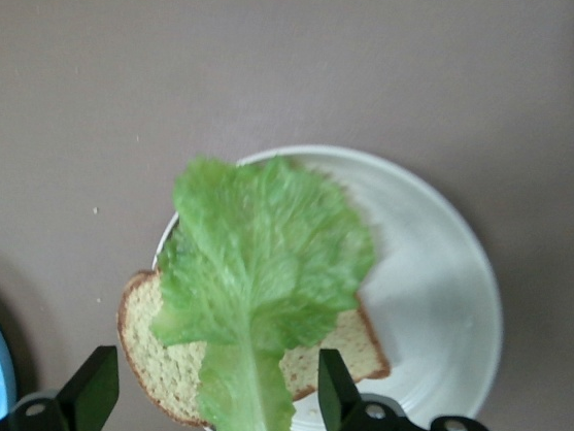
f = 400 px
Work out how far the gripper fingertips are from the lettuce located at (260, 258). Answer in a sentence.
The lettuce located at (260, 258) sits 2.4 in from the gripper's fingertips.
Work out how far the gripper fingertips are from the bread located at (157, 365). Answer in a sentence.
The bread located at (157, 365) sits 3.6 in from the gripper's fingertips.
Work out how far the gripper fingertips are from the plate located at (442, 277). Answer in a sentence.
The plate located at (442, 277) sits 5.2 in from the gripper's fingertips.
